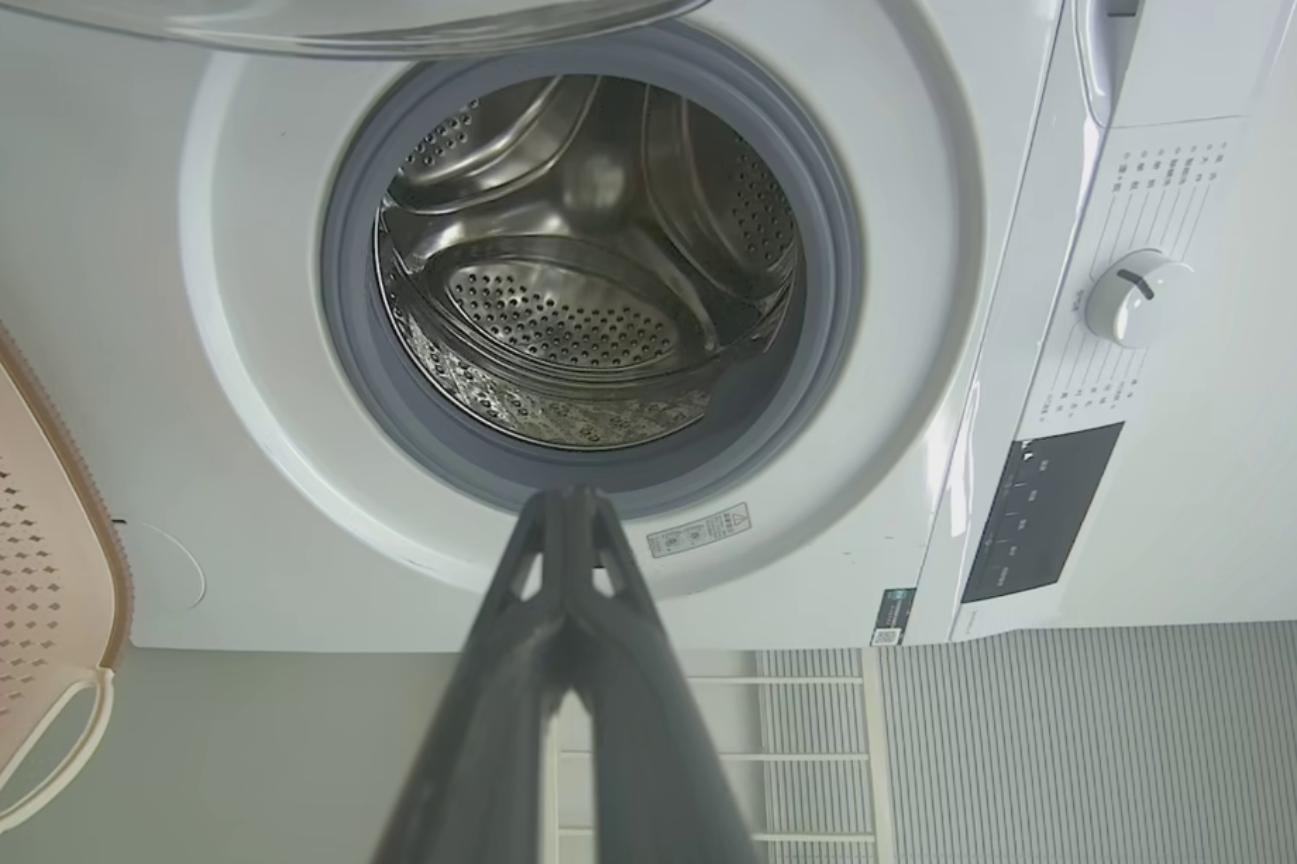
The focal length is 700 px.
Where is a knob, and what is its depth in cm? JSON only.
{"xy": [1131, 309], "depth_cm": 40.8}
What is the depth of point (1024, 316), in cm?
42.1
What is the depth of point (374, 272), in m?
0.466
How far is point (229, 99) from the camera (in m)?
0.392
